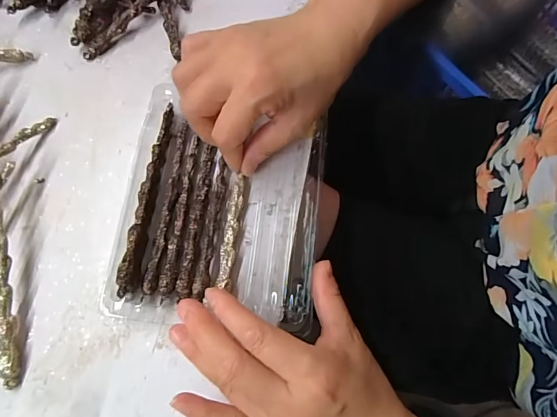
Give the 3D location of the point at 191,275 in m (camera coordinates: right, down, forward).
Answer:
(-0.061, 0.047, 0.274)

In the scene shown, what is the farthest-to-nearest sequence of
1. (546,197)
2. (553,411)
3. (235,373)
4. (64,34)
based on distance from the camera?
(64,34), (553,411), (546,197), (235,373)

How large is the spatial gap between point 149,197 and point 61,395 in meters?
0.143

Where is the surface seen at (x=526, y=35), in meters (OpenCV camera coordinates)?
(0.643, -0.448, 1.006)

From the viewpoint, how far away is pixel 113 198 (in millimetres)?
302

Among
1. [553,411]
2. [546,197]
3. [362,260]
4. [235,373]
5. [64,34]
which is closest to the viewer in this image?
[235,373]

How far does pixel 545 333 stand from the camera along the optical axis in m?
0.289

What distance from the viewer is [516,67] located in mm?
933

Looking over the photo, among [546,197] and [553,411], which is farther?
[553,411]

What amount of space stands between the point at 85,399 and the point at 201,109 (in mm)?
207

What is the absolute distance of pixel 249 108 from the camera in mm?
245

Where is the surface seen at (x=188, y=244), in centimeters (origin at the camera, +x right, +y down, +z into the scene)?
(-6.5, 2.6, 28.1)

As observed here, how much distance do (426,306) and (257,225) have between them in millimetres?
226

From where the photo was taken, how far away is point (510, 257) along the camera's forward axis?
11.23 inches

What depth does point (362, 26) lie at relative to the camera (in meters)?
0.259

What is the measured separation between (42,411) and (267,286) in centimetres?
16.6

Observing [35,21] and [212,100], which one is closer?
[212,100]

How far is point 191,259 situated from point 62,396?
0.396 feet

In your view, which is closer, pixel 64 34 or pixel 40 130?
pixel 40 130

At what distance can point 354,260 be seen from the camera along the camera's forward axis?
42.7 centimetres

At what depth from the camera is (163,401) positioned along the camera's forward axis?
256mm

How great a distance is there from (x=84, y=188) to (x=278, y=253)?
16.0 centimetres

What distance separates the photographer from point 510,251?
0.940 feet
